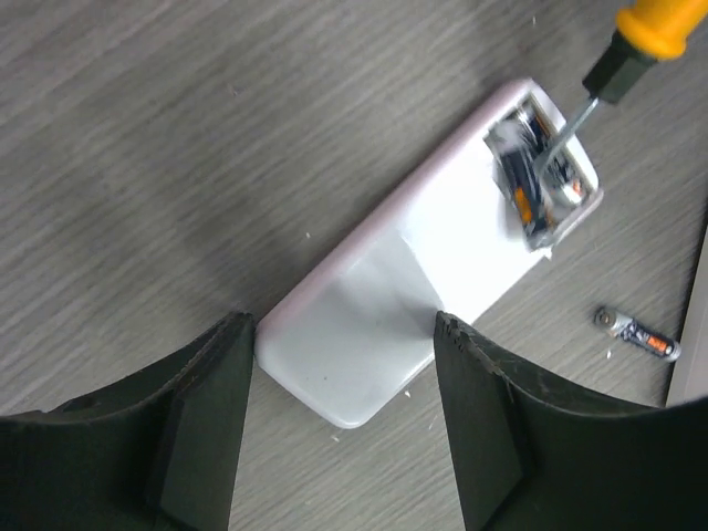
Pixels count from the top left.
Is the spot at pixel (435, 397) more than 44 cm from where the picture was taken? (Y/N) N
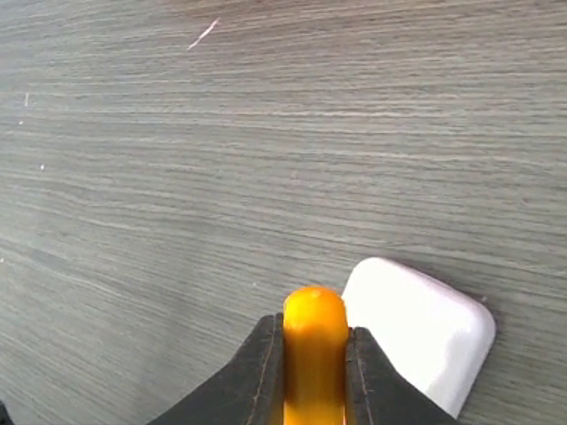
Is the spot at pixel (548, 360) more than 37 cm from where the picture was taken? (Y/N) N
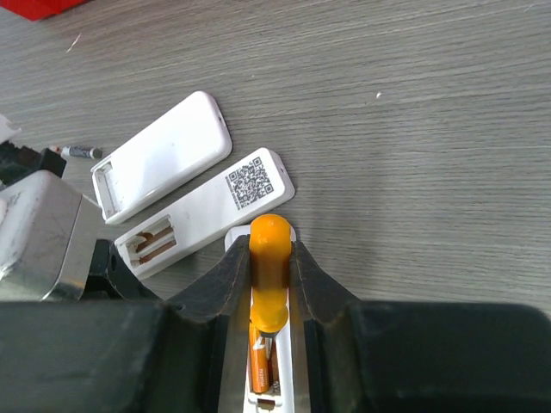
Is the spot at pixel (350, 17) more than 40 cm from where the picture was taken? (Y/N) N
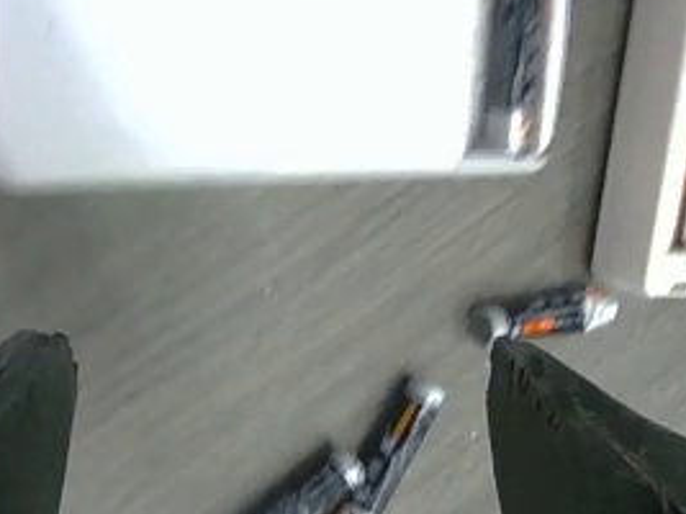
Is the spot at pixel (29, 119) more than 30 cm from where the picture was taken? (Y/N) N
